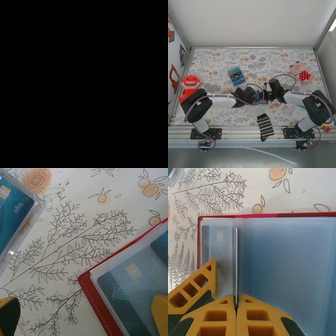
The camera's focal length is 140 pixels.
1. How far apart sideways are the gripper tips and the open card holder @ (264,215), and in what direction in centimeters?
2 cm to the right
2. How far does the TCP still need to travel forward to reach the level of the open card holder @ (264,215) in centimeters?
4 cm
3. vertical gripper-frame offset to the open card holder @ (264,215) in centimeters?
5 cm up
